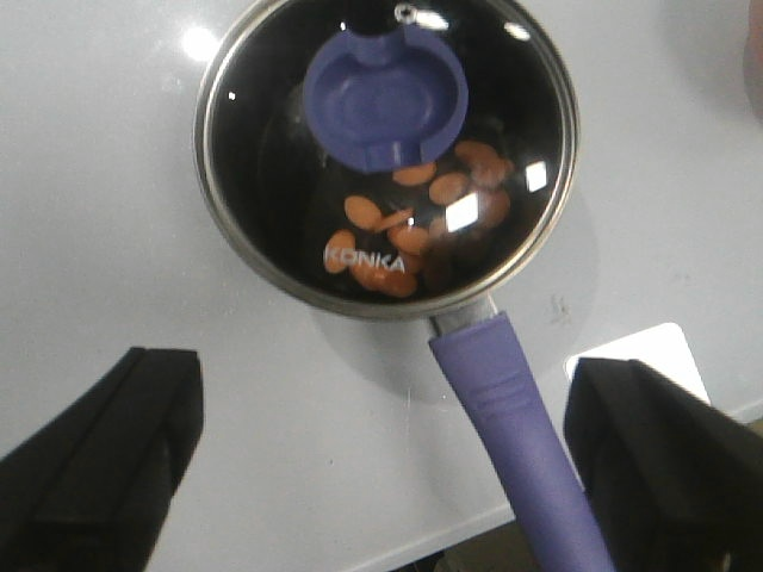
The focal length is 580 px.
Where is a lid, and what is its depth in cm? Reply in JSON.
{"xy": [388, 238], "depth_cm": 33.2}
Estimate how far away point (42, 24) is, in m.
0.357
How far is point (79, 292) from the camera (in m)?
0.345
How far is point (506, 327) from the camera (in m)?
0.265
